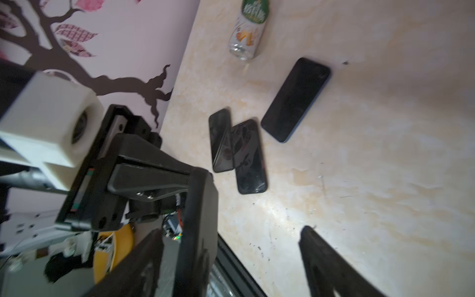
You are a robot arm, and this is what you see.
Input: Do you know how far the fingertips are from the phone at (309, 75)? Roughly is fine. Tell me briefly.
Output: The phone at (309, 75) is 30 cm away.
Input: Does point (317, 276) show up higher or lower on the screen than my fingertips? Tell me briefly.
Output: Point (317, 276) is lower in the image.
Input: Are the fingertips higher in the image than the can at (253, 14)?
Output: No.
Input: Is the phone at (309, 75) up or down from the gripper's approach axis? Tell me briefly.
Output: Shift up.
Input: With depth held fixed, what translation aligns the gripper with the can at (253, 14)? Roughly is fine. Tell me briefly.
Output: Go 5 cm to the right and 15 cm up.
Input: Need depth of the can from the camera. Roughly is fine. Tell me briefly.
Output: Somewhere near 34 cm.
